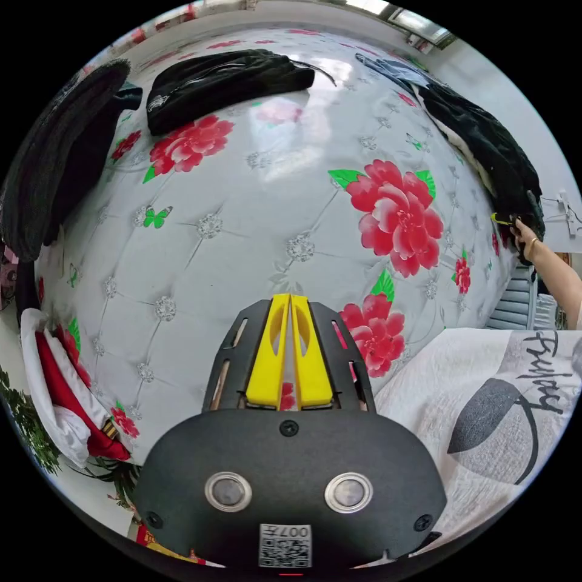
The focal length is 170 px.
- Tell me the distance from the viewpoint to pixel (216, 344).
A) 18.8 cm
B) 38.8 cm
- A)
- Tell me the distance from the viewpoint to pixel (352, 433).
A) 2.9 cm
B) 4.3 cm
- B)
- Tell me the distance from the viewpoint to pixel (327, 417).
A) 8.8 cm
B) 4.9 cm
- B)
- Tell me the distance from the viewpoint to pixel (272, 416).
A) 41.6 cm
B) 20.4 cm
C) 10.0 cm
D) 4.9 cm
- D)
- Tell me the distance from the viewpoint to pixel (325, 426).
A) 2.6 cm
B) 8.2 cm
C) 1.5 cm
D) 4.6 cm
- D)
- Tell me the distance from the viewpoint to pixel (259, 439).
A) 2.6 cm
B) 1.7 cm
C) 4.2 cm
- C)
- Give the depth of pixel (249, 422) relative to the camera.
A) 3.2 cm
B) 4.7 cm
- B)
